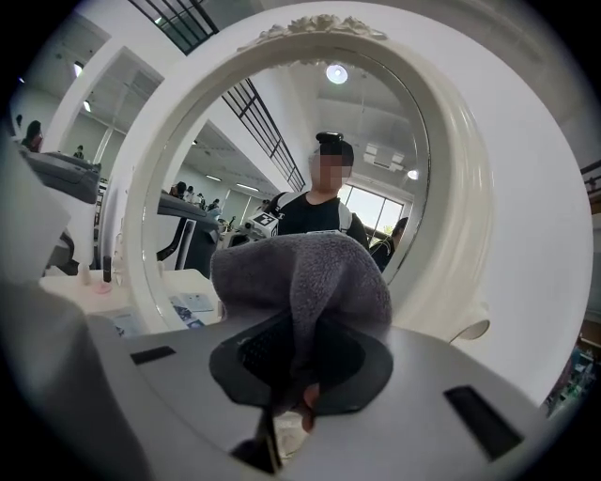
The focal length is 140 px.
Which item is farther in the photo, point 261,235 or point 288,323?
point 261,235

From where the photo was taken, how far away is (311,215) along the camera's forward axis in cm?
60.3

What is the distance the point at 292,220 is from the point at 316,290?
54.1cm

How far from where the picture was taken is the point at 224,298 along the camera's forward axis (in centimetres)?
11.1

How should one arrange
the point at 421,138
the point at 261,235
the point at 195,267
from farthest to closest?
1. the point at 195,267
2. the point at 261,235
3. the point at 421,138

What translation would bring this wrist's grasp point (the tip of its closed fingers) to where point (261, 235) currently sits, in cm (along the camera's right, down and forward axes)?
(-11.4, -6.5, 28.9)

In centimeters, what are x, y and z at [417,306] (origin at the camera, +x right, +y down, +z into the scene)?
(6.2, 3.7, 6.1)

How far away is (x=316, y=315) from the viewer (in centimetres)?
8.3

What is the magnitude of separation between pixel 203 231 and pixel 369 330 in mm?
1036

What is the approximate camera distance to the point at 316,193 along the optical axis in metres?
0.62

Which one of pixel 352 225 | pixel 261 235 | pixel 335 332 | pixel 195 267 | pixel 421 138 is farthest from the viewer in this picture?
pixel 195 267

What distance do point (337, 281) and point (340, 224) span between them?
1.719 feet

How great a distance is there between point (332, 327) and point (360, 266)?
0.04 metres

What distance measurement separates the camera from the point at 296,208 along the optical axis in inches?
24.45

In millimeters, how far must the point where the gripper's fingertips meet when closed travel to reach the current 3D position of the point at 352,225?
542

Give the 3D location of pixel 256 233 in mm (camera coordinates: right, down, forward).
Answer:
(-134, -17, 393)

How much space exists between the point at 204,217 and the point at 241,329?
1045mm

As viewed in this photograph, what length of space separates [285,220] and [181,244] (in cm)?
64.6

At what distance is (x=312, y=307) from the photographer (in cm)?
8.3

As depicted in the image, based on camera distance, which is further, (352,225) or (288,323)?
(352,225)

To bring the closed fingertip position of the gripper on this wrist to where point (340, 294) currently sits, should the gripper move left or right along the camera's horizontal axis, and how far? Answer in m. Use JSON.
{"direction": "right", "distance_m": 0.030}

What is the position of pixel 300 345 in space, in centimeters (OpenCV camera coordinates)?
(-0.3, 7.6, 8.8)

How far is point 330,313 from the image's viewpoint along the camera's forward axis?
0.09 metres

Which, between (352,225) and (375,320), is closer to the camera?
(375,320)

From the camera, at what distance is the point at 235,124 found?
2171mm

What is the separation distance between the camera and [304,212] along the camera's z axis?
0.61 meters

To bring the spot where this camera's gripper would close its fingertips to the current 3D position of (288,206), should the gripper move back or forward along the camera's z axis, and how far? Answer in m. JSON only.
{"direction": "forward", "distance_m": 0.525}
